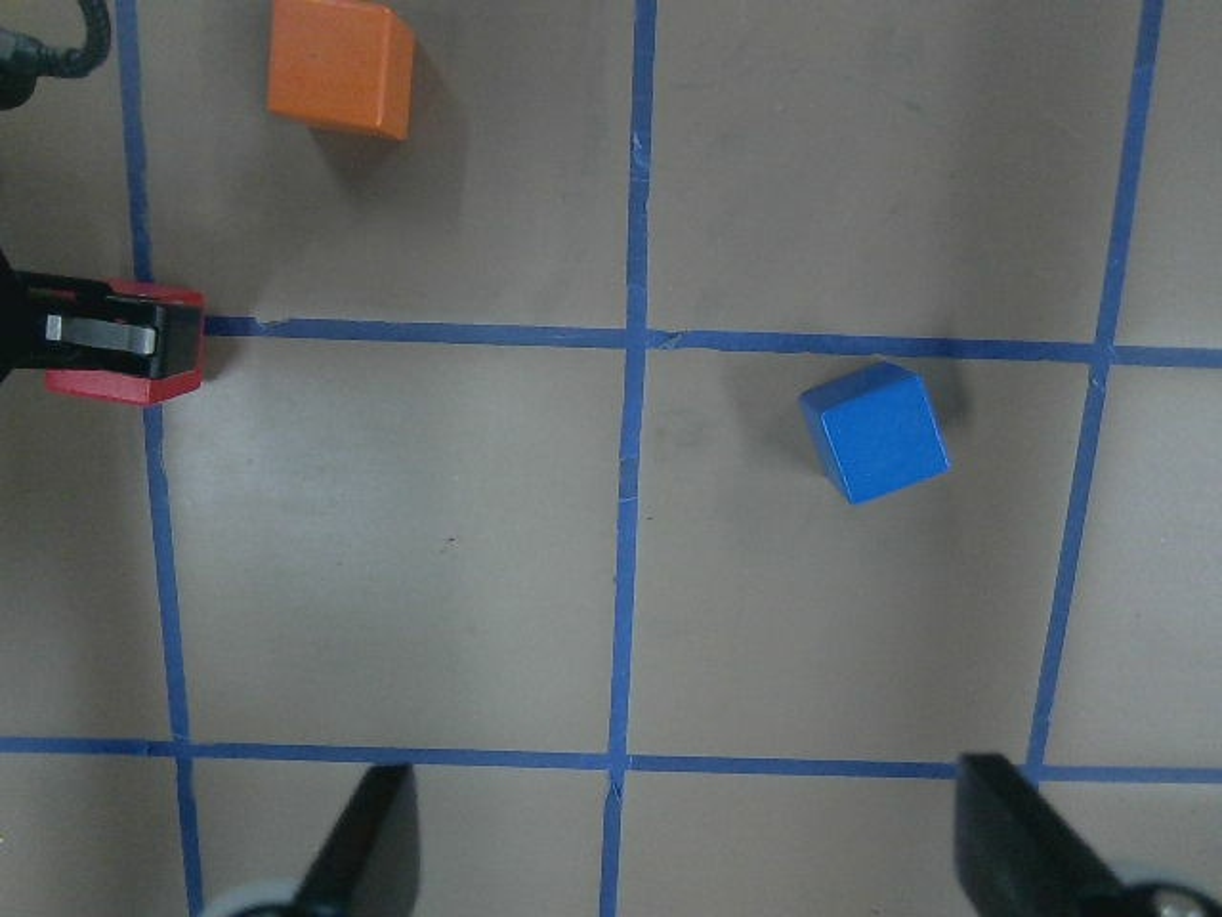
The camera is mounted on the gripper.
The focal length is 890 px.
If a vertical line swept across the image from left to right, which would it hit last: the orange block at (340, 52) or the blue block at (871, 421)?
the blue block

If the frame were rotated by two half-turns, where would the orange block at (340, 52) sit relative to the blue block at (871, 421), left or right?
left

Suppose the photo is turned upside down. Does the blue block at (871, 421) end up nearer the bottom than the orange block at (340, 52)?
no

